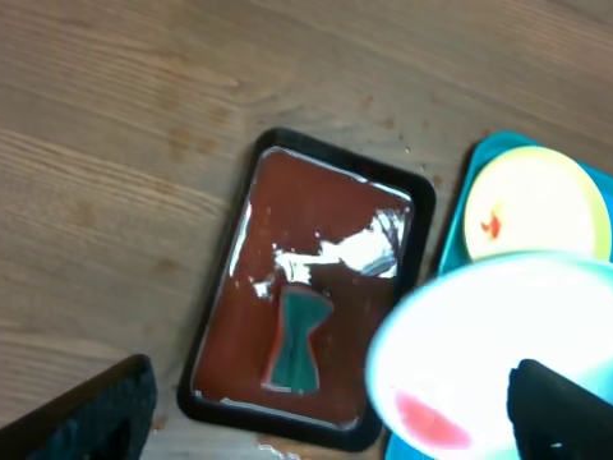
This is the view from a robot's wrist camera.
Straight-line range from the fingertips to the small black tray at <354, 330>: 33.2 centimeters.
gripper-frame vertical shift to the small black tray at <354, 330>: Down by 20.3 centimeters.
